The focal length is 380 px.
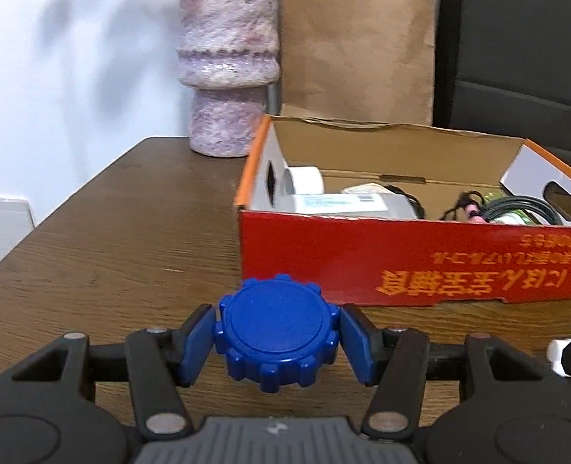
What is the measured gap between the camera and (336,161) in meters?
0.431

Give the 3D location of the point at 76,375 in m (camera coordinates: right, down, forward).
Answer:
(-0.047, 0.033, 0.072)

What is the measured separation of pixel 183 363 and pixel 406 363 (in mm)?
60

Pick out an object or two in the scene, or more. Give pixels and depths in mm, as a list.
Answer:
- blue ridged cap [274,332]: 141 mm

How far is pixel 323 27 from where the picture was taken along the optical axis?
440 millimetres

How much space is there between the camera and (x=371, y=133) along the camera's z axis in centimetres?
41.4

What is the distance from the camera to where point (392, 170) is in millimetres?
434

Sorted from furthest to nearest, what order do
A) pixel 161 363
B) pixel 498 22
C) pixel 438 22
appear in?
pixel 438 22
pixel 498 22
pixel 161 363

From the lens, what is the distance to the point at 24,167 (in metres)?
0.661

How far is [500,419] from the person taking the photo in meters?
0.056

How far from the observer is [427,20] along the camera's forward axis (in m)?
0.417

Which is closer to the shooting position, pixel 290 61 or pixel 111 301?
pixel 111 301

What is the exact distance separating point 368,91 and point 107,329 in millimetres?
405

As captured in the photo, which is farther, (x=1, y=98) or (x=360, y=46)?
(x=1, y=98)

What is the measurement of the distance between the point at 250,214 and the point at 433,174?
0.999ft

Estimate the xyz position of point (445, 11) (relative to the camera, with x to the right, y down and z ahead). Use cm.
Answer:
(21.2, -28.7, 40.6)

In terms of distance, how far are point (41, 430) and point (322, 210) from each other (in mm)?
193

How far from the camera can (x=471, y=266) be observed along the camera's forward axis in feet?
0.744
